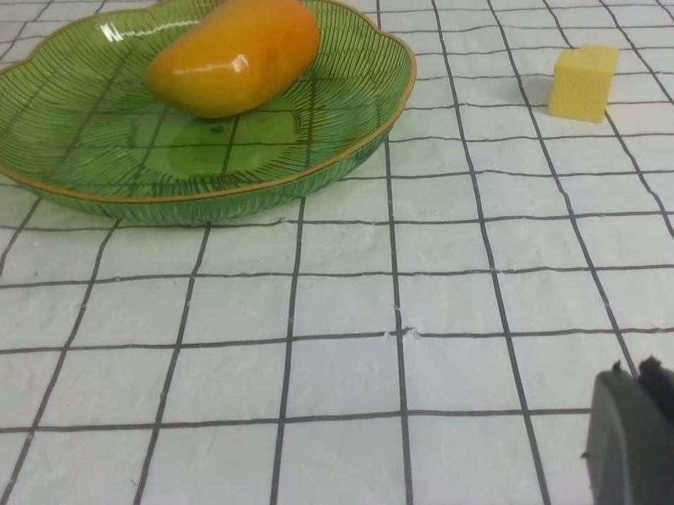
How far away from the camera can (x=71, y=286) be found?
12.42 inches

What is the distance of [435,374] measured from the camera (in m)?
0.261

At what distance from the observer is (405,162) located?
0.371 m

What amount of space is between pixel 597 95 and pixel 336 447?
26.6cm

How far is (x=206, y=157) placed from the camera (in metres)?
0.390

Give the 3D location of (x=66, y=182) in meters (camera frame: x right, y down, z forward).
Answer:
(-0.150, -0.039, 0.371)

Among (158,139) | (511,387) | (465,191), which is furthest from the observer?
(158,139)

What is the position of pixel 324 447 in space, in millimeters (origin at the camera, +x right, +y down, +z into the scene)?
(-5, 74, 241)

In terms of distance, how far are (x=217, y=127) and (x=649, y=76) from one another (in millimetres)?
290

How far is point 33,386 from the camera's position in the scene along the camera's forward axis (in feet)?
0.899

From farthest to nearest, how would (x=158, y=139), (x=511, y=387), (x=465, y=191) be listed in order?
(x=158, y=139), (x=465, y=191), (x=511, y=387)

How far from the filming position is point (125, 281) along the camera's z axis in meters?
0.315

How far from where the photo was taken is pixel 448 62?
457 mm

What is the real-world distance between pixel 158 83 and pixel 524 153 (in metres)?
0.223

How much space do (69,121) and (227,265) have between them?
17.4 centimetres

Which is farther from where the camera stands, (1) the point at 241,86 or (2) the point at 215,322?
(1) the point at 241,86

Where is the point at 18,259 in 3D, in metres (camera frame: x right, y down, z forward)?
(-0.158, 0.003, 0.332)

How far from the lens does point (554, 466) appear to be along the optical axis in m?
0.227

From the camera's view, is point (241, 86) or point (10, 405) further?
point (241, 86)

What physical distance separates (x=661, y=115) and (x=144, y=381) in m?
0.333

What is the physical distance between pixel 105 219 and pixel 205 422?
145 mm

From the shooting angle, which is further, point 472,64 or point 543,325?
point 472,64

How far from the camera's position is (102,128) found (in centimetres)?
41.8
